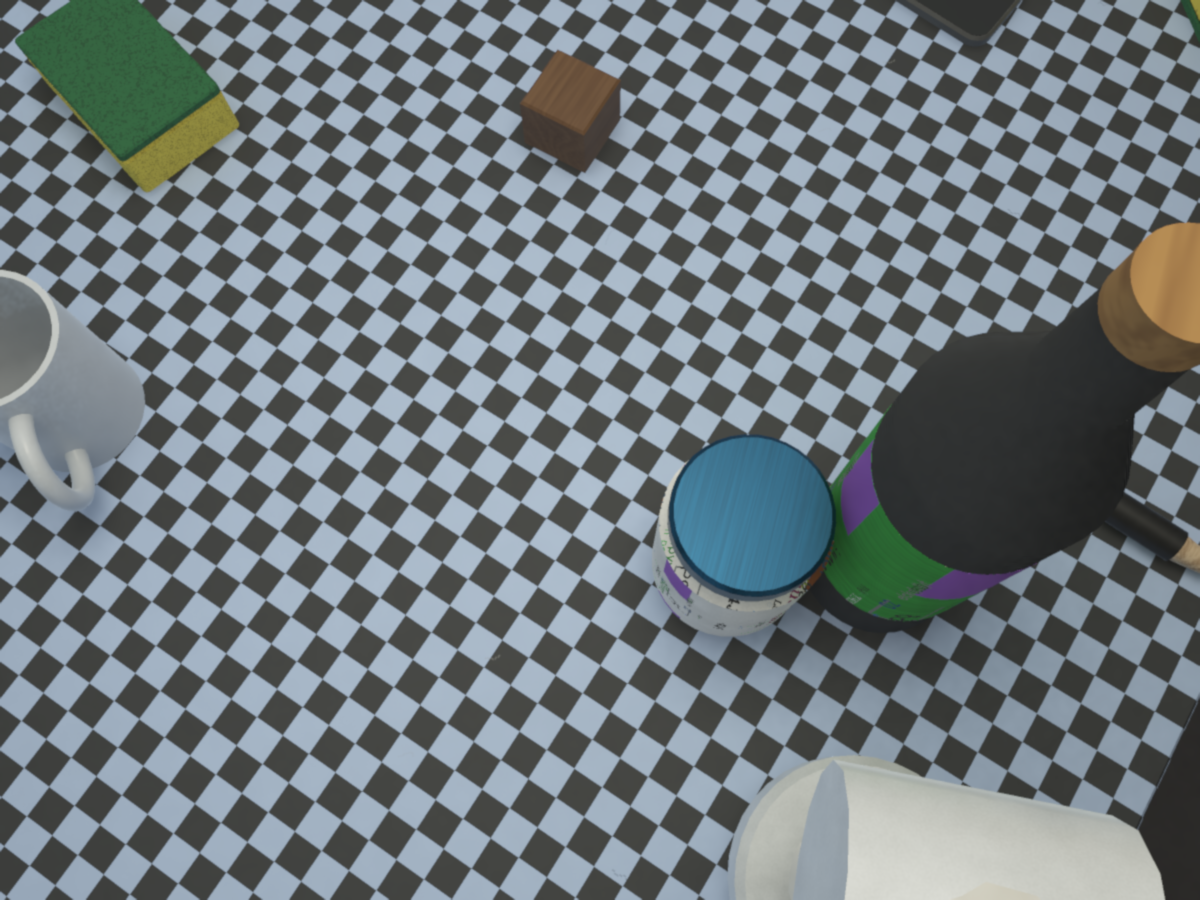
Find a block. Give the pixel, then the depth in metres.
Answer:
(571, 110), 0.562 metres

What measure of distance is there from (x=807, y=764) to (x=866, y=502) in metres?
0.14

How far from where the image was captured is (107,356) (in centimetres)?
51.9

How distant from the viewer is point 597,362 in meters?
0.56

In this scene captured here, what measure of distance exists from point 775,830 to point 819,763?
35 mm

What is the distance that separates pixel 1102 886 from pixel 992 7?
496 mm

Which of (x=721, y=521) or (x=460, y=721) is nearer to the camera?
(x=721, y=521)

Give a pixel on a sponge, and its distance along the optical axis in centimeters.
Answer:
(129,85), 56.9 centimeters

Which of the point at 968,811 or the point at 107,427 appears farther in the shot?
the point at 107,427

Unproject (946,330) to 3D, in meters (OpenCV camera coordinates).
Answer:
(0.181, -0.062, 0.566)

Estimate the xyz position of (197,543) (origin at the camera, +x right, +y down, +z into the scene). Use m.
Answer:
(-0.199, 0.046, 0.534)

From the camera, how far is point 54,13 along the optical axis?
582mm

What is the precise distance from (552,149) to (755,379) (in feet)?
0.55

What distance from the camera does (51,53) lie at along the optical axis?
575mm

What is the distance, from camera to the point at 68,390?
484mm

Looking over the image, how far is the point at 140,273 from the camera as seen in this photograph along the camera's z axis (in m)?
0.58

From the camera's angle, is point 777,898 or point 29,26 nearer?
point 777,898

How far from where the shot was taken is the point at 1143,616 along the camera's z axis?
0.52m

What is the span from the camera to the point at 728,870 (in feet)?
1.58
